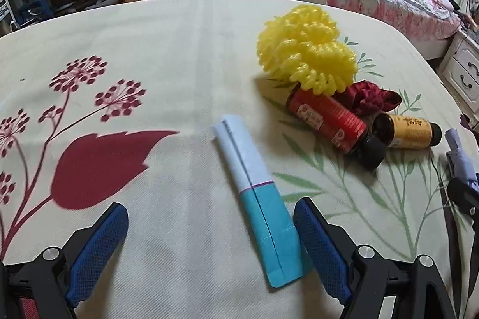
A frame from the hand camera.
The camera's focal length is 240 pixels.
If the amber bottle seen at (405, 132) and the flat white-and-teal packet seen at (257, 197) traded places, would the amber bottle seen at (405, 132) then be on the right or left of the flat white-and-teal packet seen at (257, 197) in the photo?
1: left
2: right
1

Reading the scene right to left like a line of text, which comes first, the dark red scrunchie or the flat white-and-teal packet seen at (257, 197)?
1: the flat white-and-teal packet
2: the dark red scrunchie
2

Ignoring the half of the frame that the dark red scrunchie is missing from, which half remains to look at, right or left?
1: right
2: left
1

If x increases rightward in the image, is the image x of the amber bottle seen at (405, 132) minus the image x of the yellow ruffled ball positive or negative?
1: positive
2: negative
1

